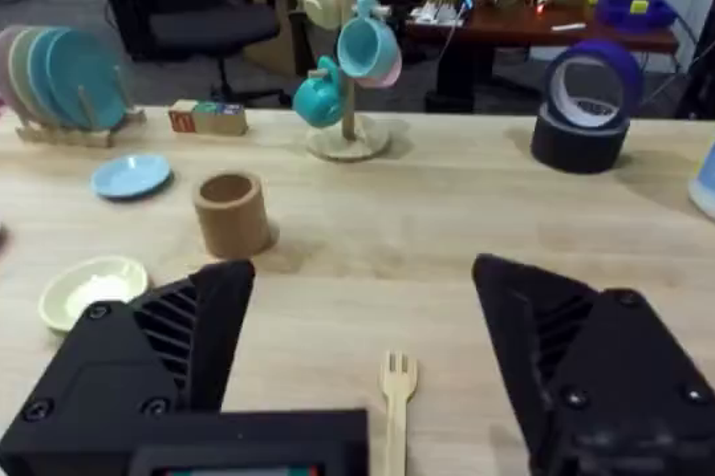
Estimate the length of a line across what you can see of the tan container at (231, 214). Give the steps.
Actual span ≈ 5.4 cm
Opposite edges: (200, 224), (264, 207)
Span in pixels = √((264 - 200)² + (224 - 207)²) = 66 px
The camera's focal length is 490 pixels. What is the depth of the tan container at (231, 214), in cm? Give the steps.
Distance = focal length × actual span / span in pixels = 490 × 5.4 / 66 = 40.1 cm
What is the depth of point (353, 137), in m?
0.575
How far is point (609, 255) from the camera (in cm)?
42.3
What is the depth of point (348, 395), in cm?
32.0
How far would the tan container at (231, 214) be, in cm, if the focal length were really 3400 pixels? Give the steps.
Distance = focal length × actual span / span in pixels = 3400 × 5.4 / 66 = 278.2 cm
